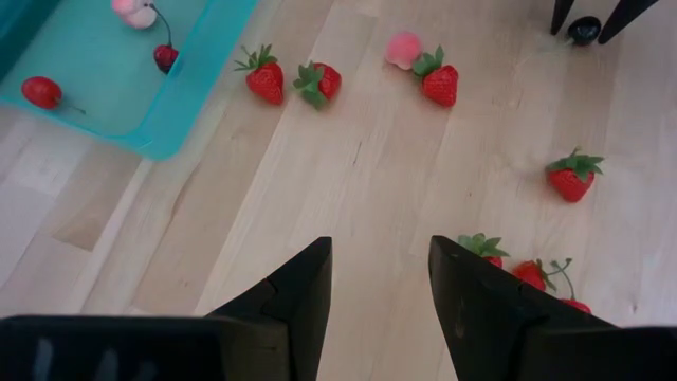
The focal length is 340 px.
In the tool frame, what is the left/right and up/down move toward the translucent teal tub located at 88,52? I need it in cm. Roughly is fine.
Left 24 cm, up 7 cm.
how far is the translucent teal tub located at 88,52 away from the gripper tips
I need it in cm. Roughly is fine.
34 cm.
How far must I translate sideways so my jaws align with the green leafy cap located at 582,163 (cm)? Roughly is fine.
Right 18 cm.
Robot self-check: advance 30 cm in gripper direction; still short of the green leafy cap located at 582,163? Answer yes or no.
No.
